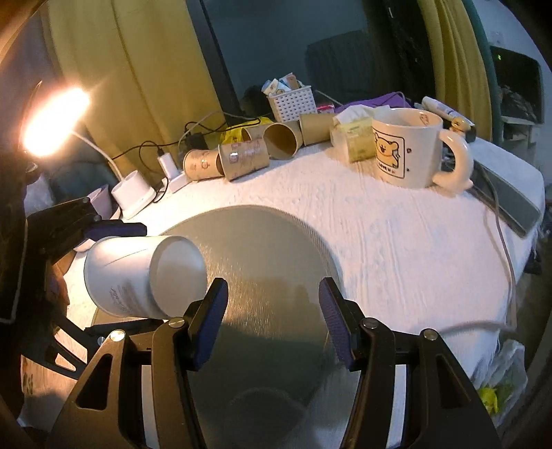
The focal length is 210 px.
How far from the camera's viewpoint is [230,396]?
0.359ft

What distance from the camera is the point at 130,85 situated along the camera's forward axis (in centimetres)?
35.4

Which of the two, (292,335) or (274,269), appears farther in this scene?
(274,269)

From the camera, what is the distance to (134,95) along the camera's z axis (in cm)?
37.4

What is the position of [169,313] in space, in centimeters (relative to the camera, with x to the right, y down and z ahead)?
(-6.0, 5.0, 10.5)

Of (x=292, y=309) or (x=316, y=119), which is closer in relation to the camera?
(x=292, y=309)

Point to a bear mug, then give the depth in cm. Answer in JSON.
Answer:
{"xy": [407, 148], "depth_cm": 19.0}

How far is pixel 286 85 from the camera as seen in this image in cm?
42.9

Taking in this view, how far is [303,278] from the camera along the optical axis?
17.5 centimetres

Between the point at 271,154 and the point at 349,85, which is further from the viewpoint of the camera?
the point at 349,85

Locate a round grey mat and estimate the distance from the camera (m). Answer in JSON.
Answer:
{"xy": [262, 262], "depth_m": 0.203}

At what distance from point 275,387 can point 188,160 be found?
42.1 centimetres

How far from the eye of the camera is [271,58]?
0.546 meters

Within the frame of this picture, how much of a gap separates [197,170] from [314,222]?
0.942 feet

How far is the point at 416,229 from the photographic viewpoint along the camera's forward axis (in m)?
0.175

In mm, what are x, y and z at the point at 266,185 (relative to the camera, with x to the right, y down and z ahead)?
(-11, -63, 329)

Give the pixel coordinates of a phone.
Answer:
(507, 204)

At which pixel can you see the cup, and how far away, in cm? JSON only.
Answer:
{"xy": [137, 276], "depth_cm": 9.7}

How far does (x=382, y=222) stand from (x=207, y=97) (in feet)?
1.552

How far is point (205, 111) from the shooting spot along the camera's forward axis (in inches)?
17.64

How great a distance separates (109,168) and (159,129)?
0.546 ft
